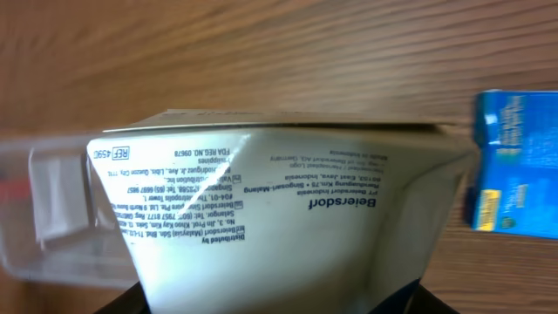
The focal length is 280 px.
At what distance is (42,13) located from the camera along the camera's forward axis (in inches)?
14.30

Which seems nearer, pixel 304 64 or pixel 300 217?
pixel 300 217

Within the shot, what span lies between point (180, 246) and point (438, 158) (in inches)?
2.35

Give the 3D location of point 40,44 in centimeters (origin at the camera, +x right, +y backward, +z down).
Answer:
(-31.1, -36.9, -14.6)

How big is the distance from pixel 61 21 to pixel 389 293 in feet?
1.524

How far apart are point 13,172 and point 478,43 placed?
59.1 centimetres

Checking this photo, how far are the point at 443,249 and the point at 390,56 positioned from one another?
187 mm

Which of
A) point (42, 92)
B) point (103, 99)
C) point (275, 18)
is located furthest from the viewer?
point (42, 92)

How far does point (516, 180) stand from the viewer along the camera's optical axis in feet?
0.723

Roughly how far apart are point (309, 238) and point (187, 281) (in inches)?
1.02

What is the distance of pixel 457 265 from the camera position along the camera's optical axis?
262mm

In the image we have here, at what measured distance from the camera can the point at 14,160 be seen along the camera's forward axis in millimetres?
404

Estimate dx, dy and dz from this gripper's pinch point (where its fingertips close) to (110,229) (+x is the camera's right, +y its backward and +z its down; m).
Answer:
(-0.219, -0.275, 0.063)

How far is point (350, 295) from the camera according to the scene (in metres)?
0.061

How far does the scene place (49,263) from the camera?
0.406 meters

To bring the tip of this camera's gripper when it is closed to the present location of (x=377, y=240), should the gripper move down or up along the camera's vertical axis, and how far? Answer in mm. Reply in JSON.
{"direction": "up", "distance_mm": 16}

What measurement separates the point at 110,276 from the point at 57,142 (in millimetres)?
195

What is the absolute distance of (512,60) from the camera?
23.4cm

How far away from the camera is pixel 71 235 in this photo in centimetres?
38.9

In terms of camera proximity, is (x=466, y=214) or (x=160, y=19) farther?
(x=160, y=19)

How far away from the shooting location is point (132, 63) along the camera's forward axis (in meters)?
0.334

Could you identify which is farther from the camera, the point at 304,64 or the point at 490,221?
the point at 304,64

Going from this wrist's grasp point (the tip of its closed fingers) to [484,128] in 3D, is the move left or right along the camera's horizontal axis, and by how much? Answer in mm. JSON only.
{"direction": "right", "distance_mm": 169}

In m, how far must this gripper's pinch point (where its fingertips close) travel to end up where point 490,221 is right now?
0.224

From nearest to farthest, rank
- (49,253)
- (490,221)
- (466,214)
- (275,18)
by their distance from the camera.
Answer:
(490,221)
(466,214)
(275,18)
(49,253)

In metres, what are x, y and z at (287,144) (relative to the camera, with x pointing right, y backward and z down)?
(0.002, -0.055, -0.002)

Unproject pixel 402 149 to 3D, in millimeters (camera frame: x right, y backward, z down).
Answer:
(27, -60, -1)
